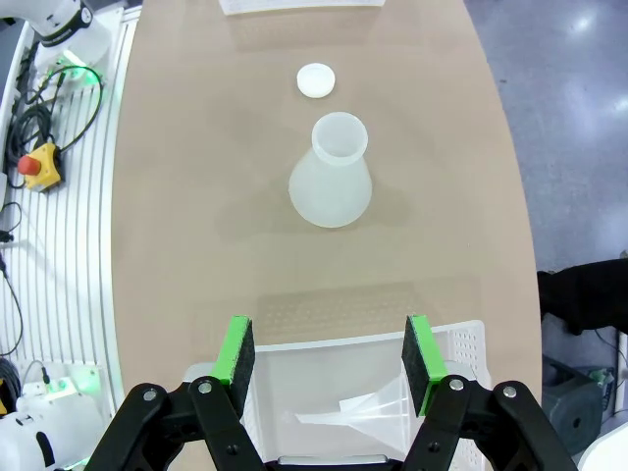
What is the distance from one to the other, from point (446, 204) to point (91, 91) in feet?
2.441

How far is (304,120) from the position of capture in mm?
471

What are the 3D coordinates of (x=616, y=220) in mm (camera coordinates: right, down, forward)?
(1609, -112, 1418)

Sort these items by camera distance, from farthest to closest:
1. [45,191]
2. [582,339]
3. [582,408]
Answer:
[582,339]
[582,408]
[45,191]

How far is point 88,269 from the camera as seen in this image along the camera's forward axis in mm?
571

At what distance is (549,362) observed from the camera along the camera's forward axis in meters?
1.264

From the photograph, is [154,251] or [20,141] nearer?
[154,251]

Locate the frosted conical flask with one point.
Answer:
[330,183]

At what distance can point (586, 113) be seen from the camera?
150.9cm

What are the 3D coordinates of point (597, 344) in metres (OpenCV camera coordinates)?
(1.398, 0.517, 1.324)

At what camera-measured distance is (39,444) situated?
0.345 metres

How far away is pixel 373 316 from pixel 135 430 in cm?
37.8

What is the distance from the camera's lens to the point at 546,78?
1.528 m

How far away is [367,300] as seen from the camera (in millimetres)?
437

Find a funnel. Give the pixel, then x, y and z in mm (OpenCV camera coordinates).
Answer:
(365,408), at (62, 213, 416)

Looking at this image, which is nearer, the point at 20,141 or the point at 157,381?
the point at 157,381

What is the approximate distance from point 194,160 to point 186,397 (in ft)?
1.357

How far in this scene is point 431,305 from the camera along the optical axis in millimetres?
438

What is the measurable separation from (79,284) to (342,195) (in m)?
0.530
